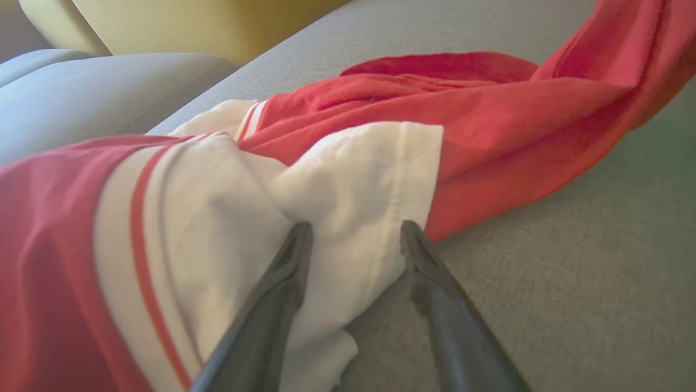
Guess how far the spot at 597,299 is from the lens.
12 centimeters

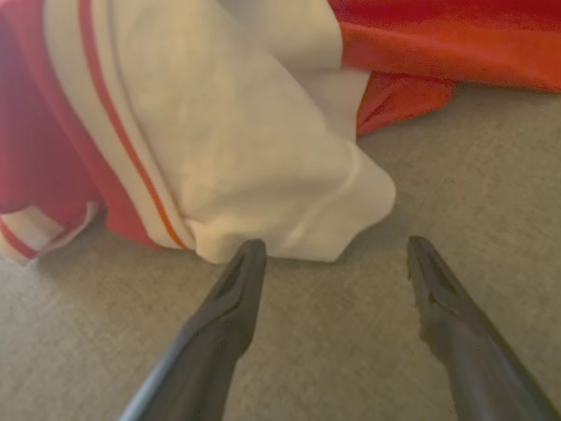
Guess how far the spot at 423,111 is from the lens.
16 centimeters

